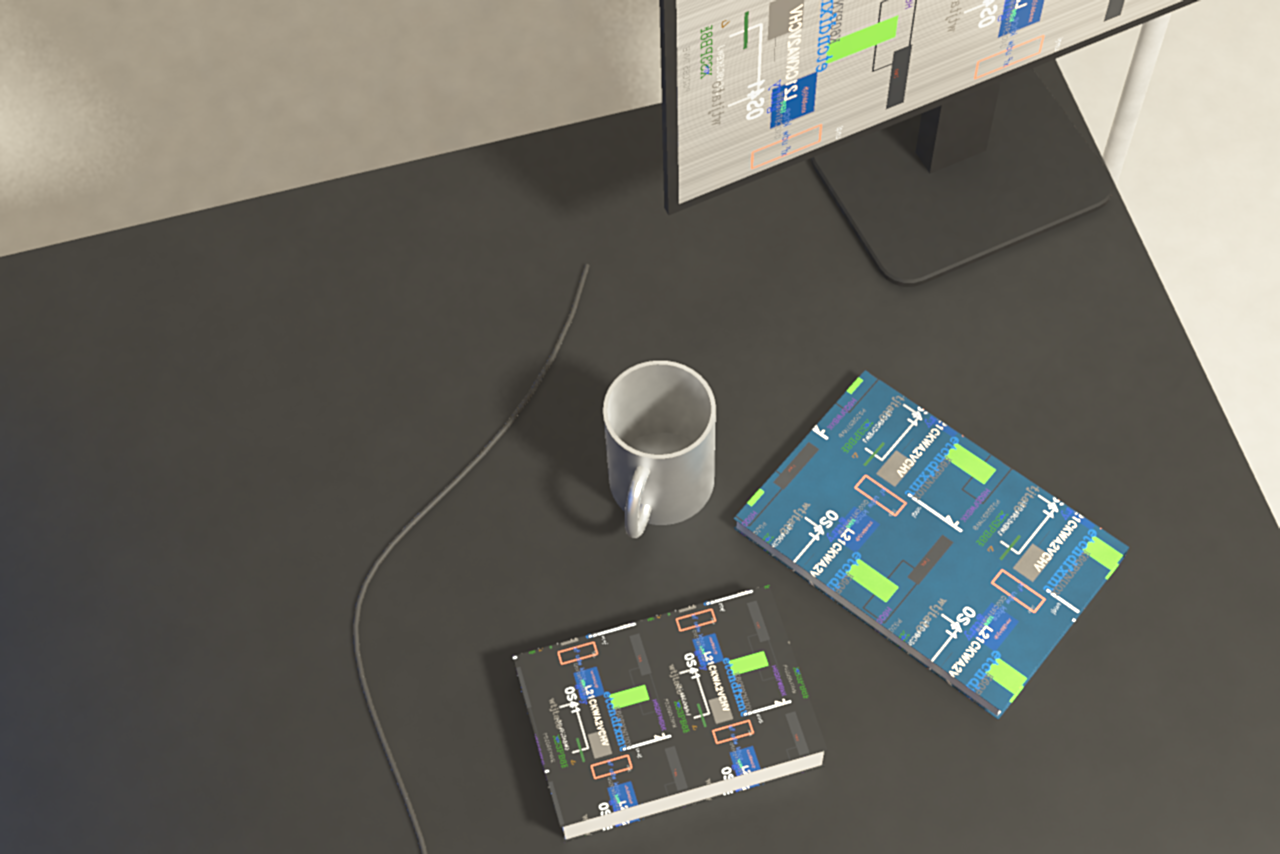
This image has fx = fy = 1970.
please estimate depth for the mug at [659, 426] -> About 1.56 meters.
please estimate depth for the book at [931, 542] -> About 1.50 meters.
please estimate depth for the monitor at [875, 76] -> About 1.50 meters.
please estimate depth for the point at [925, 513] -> About 1.51 meters.
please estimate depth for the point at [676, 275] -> About 1.64 meters.
